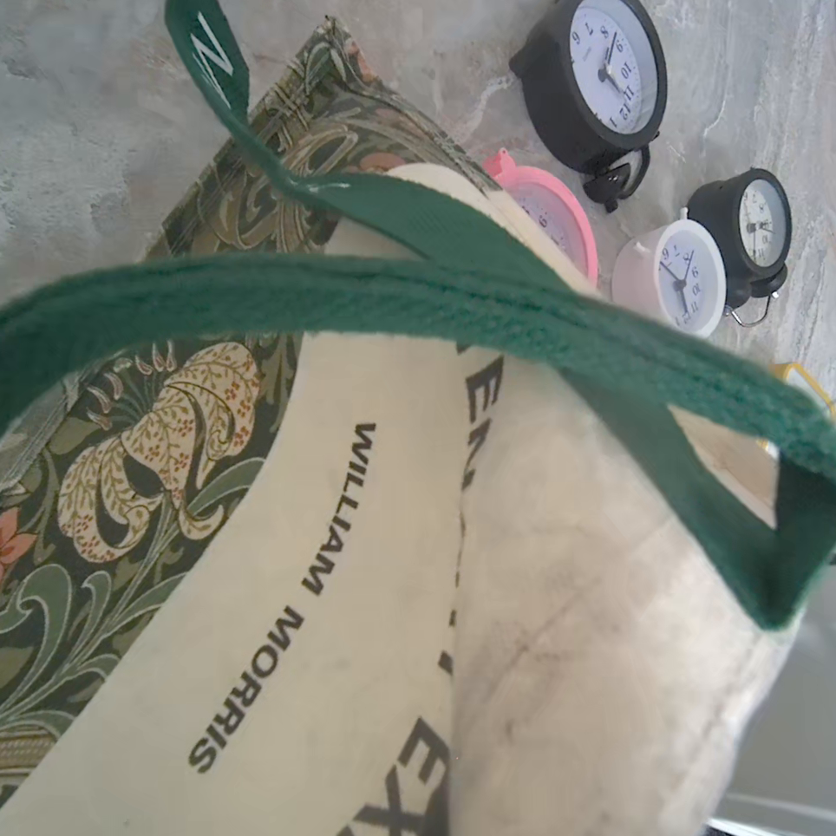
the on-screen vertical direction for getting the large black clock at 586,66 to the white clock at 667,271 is down
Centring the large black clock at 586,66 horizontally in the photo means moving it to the left.
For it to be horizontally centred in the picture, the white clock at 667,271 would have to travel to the left.
